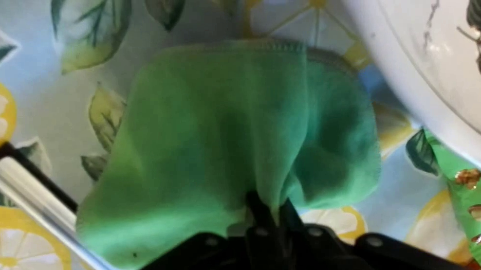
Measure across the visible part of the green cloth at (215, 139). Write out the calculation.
Actual span: about 13.4 cm
Edges: (102, 174), (367, 93)
Span in pixels = sqrt((367 - 102)^2 + (174 - 93)^2) = 277 px
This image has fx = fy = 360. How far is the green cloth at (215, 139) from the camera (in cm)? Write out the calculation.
Depth = focal length * actual span / span in pixels = 360 * 13.4 / 277 = 17.4 cm
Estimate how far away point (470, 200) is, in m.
0.194
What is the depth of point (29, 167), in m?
0.192
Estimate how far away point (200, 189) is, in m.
0.163
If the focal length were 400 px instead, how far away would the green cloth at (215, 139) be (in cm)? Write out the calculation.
Depth = focal length * actual span / span in pixels = 400 * 13.4 / 277 = 19.4 cm
